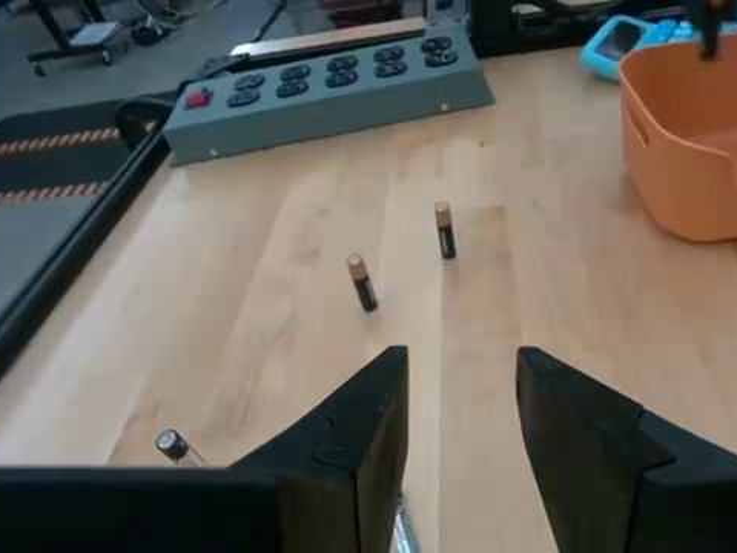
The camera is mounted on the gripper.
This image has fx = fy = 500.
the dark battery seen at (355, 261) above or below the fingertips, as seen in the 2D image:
Above.
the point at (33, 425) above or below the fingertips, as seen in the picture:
Below.
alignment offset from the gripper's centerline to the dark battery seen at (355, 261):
5.4 centimeters to the left; 3.6 centimeters down.
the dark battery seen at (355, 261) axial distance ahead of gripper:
19.0 centimeters.
